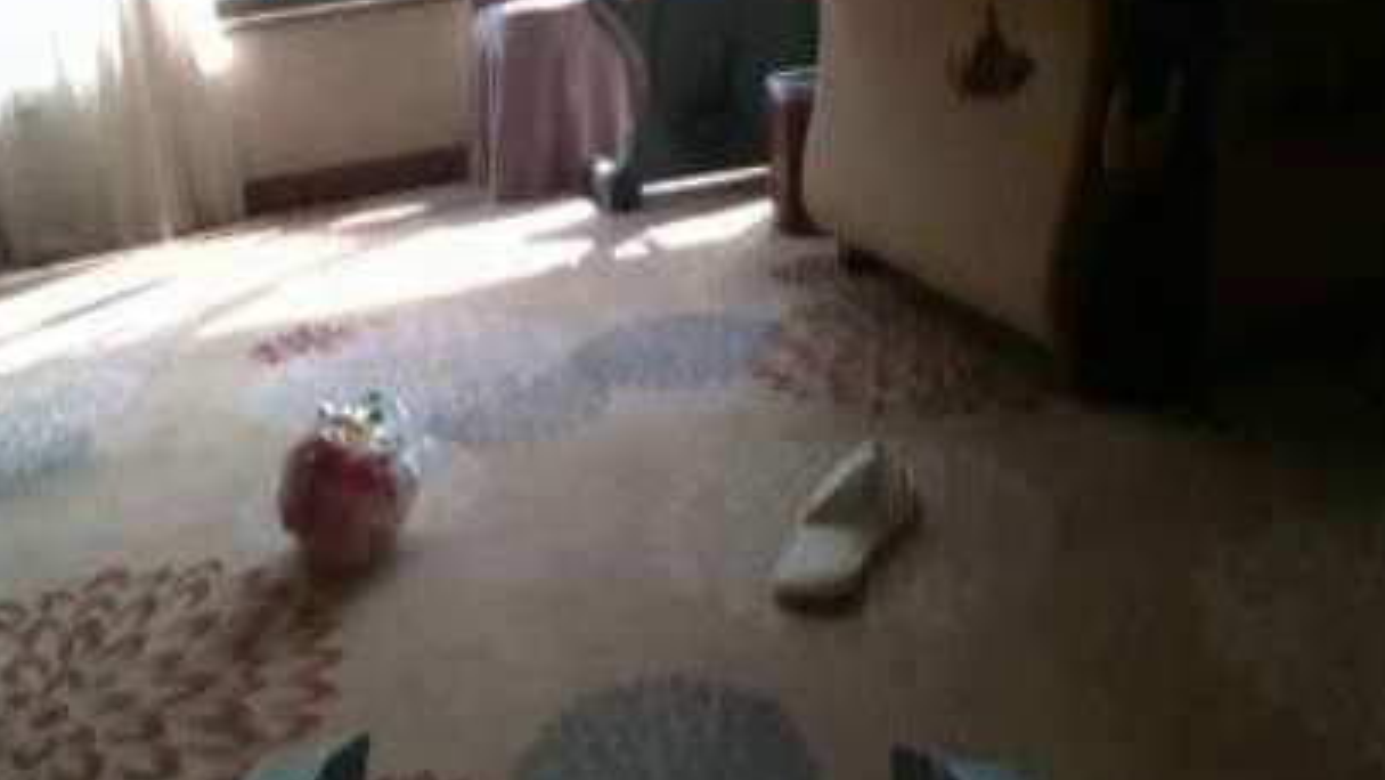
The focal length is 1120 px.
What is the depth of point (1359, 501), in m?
1.122
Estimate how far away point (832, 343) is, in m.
1.745
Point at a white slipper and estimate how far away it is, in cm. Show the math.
Pixel: (860, 508)
Opposite edges: (805, 503), (877, 560)
Size in the image = √((877 - 805)² + (560 - 503)²) = 92 px
Physical size ≈ 9.7 cm
Distance from the camera = focal length × physical size / size in the image = 1120 × 9.7 / 92 = 118.1 cm
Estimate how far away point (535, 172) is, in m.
3.265
